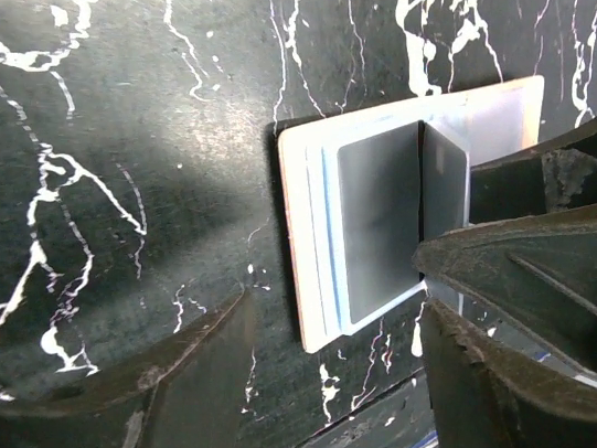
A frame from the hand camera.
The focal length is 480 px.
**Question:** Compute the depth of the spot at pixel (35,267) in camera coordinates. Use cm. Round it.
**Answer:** 16 cm.

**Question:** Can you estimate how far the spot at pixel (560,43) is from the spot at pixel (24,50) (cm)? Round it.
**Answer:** 26 cm.

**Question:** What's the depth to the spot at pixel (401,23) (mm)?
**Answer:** 197 mm.

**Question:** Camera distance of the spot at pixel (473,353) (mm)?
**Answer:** 90 mm.

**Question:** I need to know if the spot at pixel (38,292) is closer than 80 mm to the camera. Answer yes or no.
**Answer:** No.

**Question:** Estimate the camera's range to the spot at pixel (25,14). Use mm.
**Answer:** 135 mm.

